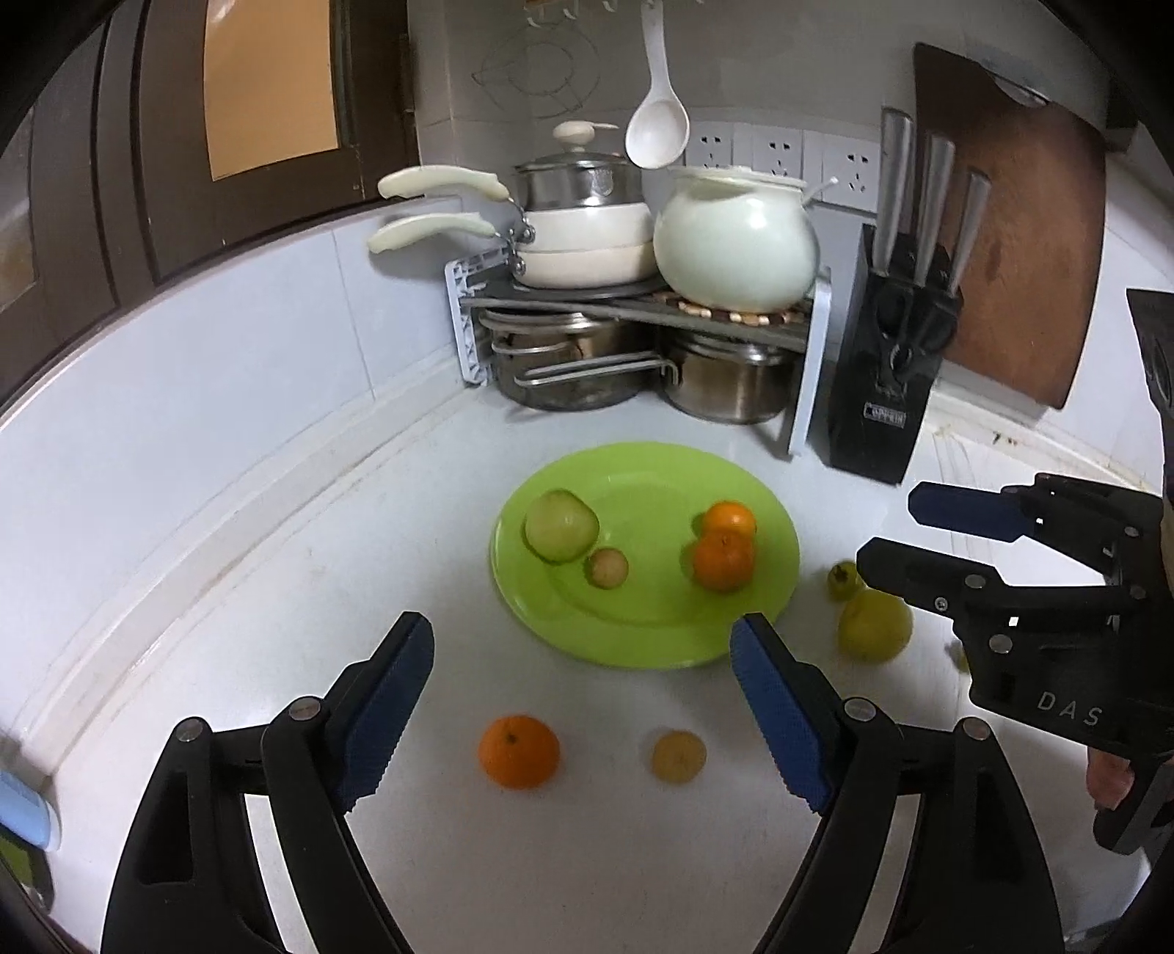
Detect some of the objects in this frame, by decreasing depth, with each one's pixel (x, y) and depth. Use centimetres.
kitchen pot rack: [468, 279]; 46.8 cm
stainless steel pot: [568, 361]; 43.7 cm
stainless steel pot: [718, 379]; 42.5 cm
green plate: [649, 500]; 36.6 cm
black knife block: [876, 414]; 34.2 cm
orange fruit: [728, 516]; 30.5 cm
small brown round fruit: [607, 568]; 28.6 cm
orange fruit: [723, 561]; 27.2 cm
small brown round fruit: [678, 756]; 19.1 cm
orange fruit: [516, 751]; 18.8 cm

